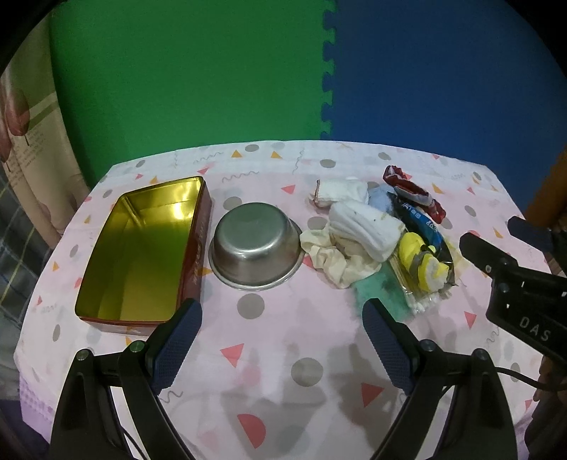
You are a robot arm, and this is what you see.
Locate a folded white sock with one point.
=> [365, 226]
the depth at the cream cloth at pixel [333, 257]? Roughly is fine. Reply in plain English.
=> The depth of the cream cloth at pixel [333, 257] is 24 centimetres.
At which pixel can you see the steel bowl, and how far away, in centimeters?
=> [257, 246], 24 centimetres
